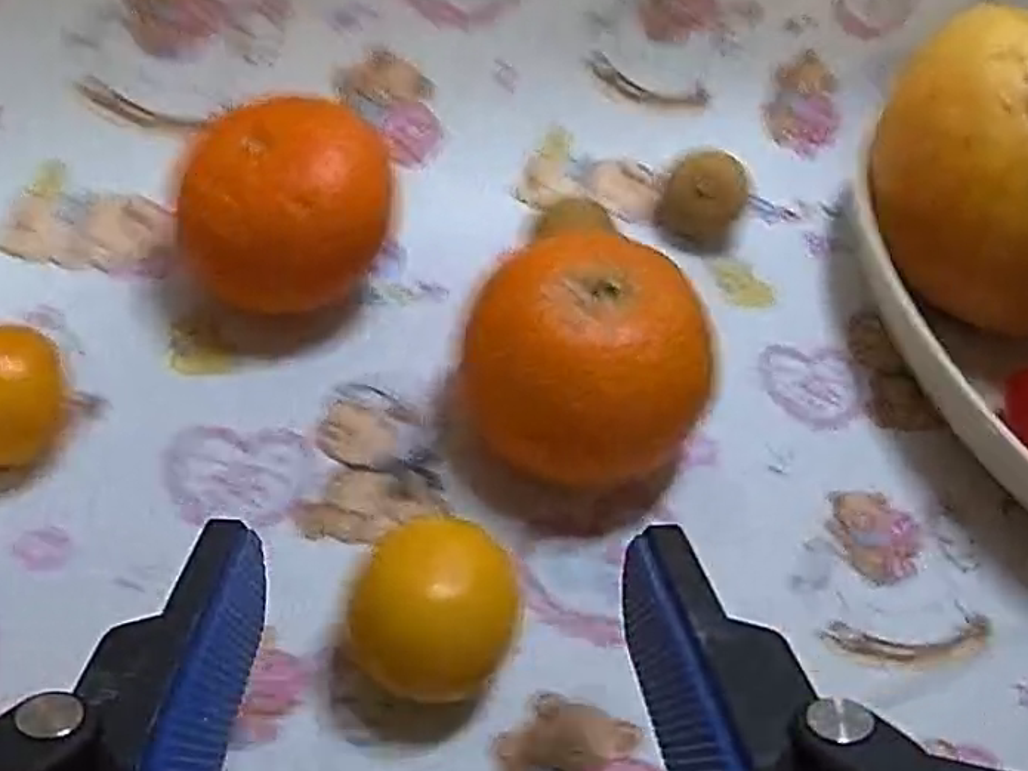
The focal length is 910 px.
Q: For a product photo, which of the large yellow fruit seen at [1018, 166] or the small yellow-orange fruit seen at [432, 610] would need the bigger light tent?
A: The large yellow fruit.
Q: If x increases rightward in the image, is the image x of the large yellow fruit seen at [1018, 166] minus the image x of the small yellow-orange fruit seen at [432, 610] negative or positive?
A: Positive.
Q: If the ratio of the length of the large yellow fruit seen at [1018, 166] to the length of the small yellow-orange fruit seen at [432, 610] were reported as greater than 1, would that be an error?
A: No.
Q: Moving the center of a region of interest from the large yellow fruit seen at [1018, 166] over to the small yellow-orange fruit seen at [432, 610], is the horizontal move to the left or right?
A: Left.
